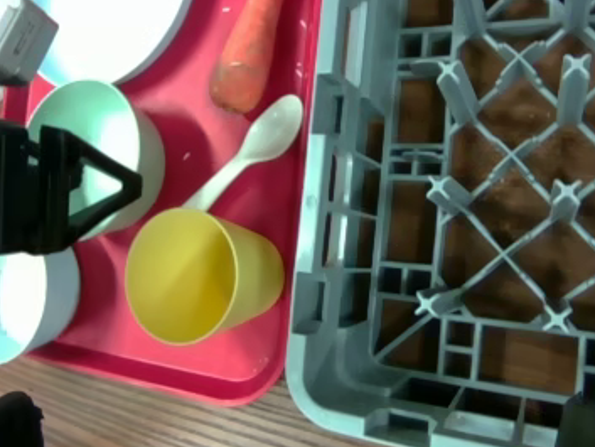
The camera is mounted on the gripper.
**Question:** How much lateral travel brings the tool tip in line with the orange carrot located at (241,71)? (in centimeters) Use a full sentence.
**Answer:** The arm's lateral step to align the jaws with the orange carrot located at (241,71) is 3.9 cm left.

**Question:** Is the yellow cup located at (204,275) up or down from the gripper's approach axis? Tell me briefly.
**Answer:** You'd move down.

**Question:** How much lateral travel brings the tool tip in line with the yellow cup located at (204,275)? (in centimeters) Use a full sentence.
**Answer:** The arm's lateral step to align the jaws with the yellow cup located at (204,275) is 6.3 cm left.

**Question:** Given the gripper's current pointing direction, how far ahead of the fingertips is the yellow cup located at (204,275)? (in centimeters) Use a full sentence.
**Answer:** The fingertips would draw even with the yellow cup located at (204,275) after a forward move of 24.0 cm.

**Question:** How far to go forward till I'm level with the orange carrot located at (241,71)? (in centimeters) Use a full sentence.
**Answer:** Ignoring sideways offset, the orange carrot located at (241,71) is ahead of the fingertips along the gripper's axis by 29.4 cm.

